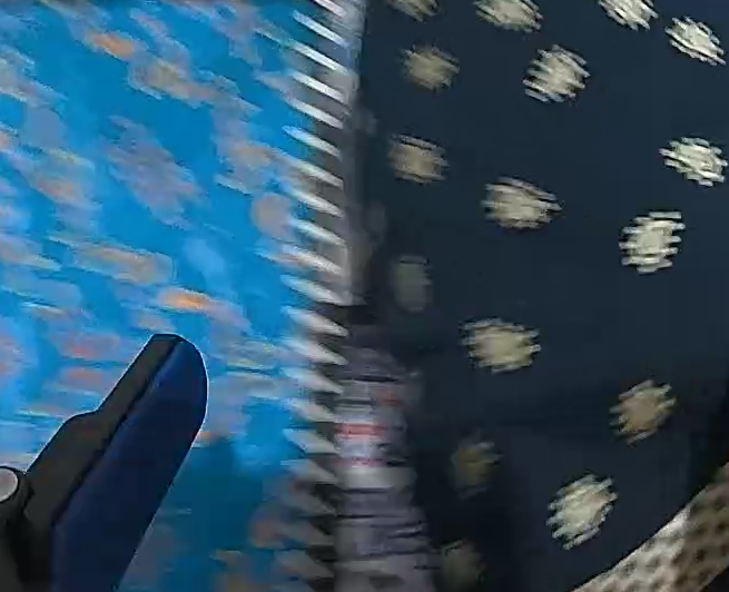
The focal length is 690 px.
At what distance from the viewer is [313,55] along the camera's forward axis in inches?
9.02

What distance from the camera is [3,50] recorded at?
0.225 metres

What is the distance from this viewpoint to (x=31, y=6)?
0.228 meters

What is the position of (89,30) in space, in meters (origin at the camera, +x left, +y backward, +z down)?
(0.107, -0.228, -0.093)

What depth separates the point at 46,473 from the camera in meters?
0.082

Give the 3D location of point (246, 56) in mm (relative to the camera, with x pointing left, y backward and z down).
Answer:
(44, -228, -83)

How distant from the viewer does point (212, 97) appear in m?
0.225

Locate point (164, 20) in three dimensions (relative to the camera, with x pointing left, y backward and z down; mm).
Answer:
(77, -229, -97)

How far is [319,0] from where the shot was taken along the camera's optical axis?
9.14 inches

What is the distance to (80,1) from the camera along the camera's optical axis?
0.230 meters

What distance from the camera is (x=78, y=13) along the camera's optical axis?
0.229 meters

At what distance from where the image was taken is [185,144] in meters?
0.221
